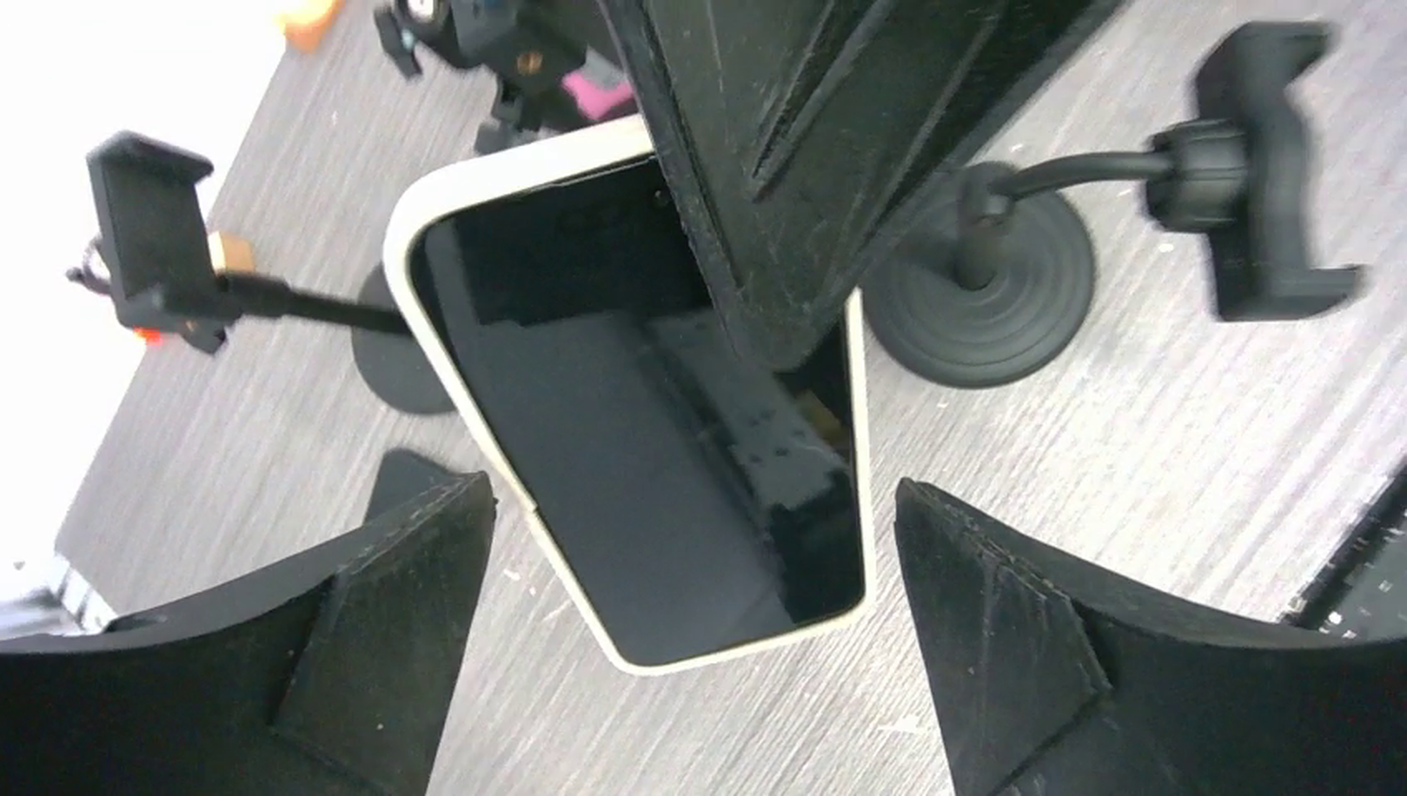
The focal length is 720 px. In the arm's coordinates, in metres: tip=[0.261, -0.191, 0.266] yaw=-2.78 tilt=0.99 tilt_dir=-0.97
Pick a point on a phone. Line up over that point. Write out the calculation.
Phone: at (681, 456)
Spot straight below the gripper: (694, 487)
Gap right in the picture ~ -0.001 m
Gap up in the picture ~ 0.007 m
Picture right, in the arm's axes = (cos(yaw), sin(yaw)) = (cos(-2.78), sin(-2.78)) = (-0.935, -0.354)
Picture up, in the arm's axes = (-sin(yaw), cos(yaw)) = (0.354, -0.935)
Move = gap right * picture right + gap up * picture up = -0.001 * (-0.935, -0.354) + 0.007 * (0.354, -0.935) = (0.003, -0.006) m
New position = tip + move = (0.261, -0.191) + (0.003, -0.006) = (0.264, -0.197) m
Length of the move = sqrt(0.003**2 + (-0.006)**2) = 0.007 m
Lined up already (within 0.02 m)? 0.007 < 0.02, so yes
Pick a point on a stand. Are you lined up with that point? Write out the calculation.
Stand: at (979, 294)
Spot straight below the gripper: (694, 487)
Gap right in the picture ~ 0.066 m
Gap up in the picture ~ 0.086 m
Picture right, in the arm's axes = (cos(yaw), sin(yaw)) = (cos(-2.78), sin(-2.78)) = (-0.935, -0.354)
Picture up, in the arm's axes = (-sin(yaw), cos(yaw)) = (0.354, -0.935)
Move = gap right * picture right + gap up * picture up = 0.066 * (-0.935, -0.354) + 0.086 * (0.354, -0.935) = (-0.031, -0.104) m
New position = tip + move = (0.261, -0.191) + (-0.031, -0.104) = (0.230, -0.295) m
Length of the move = sqrt((-0.031)**2 + (-0.104)**2) = 0.109 m
Lined up (within 0.02 m)? 0.109 >= 0.02, so no
